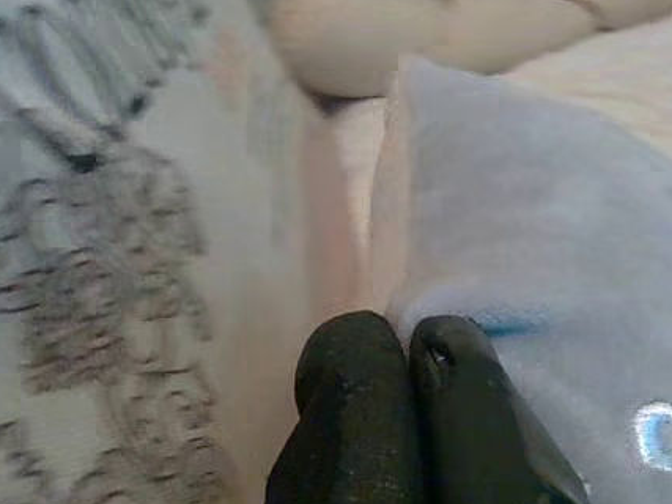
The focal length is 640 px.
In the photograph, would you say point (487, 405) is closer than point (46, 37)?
Yes

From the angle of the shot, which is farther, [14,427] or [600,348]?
[14,427]

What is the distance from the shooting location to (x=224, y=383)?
24.7 centimetres

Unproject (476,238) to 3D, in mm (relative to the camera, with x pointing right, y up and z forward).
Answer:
(28, 2, 128)

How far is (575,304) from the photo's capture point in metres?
0.112

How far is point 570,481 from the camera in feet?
0.210

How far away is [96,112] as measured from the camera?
0.815ft

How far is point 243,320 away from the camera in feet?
0.956

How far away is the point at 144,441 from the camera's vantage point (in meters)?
0.184

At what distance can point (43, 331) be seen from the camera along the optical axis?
16.8cm

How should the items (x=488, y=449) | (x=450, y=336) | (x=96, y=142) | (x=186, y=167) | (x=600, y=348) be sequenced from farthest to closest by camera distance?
(x=186, y=167) → (x=96, y=142) → (x=600, y=348) → (x=450, y=336) → (x=488, y=449)

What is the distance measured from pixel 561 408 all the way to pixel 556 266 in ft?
0.115

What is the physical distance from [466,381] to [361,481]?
20 millimetres

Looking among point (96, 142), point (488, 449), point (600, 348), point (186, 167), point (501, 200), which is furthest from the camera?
point (186, 167)

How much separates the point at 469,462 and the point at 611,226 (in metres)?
0.100

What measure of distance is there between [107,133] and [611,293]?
0.645ft

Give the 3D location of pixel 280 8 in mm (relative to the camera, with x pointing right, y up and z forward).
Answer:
(-81, 356, 975)

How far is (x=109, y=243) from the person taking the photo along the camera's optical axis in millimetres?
215

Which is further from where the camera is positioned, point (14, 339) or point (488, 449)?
point (14, 339)

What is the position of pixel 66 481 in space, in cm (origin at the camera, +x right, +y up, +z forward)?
(-6.4, -5.5, 15.1)

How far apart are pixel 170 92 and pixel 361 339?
274 millimetres

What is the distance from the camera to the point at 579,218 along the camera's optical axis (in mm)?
143

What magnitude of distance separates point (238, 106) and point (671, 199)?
12.86 inches
